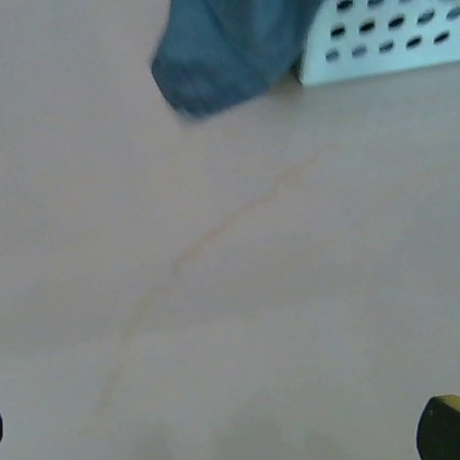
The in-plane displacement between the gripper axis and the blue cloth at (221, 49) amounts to 7 millimeters right and 71 millimeters up.
